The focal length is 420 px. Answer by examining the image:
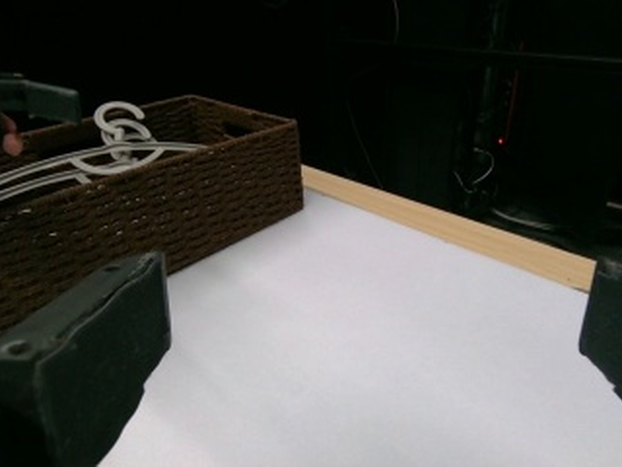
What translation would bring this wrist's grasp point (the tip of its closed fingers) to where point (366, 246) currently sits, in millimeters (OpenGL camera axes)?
(50, -8, -373)

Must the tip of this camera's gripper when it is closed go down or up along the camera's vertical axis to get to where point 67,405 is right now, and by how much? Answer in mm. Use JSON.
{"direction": "down", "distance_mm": 18}

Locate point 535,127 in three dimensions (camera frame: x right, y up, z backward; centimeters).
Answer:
(80.3, 37.9, -146.6)

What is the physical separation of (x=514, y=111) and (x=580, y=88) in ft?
1.146

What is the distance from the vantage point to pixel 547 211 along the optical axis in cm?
152.4

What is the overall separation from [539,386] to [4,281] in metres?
0.434

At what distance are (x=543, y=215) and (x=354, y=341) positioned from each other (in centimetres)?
172.4

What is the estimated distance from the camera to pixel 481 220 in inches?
69.95

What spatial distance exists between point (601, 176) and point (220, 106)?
4.139 feet

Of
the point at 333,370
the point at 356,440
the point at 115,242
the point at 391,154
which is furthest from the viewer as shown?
the point at 391,154

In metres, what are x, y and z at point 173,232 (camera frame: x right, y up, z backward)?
(-0.143, 0.001, -0.450)

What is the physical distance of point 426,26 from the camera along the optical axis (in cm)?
130.2

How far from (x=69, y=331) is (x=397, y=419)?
27.7cm

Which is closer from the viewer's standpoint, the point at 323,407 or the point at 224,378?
the point at 323,407

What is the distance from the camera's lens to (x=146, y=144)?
1.981 feet

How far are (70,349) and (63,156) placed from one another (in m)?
0.579

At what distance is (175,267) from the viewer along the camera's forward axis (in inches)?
18.29

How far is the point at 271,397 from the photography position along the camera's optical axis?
0.321 meters

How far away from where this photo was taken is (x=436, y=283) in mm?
418

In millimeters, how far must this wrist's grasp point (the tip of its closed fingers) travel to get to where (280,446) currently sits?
225

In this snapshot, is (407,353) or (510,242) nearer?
(407,353)

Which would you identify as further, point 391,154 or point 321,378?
point 391,154

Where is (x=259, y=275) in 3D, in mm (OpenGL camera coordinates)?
(-54, -45, -454)

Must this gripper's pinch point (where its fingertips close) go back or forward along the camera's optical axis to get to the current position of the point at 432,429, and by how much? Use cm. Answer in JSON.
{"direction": "forward", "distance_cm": 17.4}

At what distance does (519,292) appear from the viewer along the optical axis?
0.393 m

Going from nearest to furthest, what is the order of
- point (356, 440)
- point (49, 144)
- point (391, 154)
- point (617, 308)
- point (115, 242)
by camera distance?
point (617, 308), point (356, 440), point (115, 242), point (49, 144), point (391, 154)

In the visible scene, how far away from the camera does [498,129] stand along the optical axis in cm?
167.4
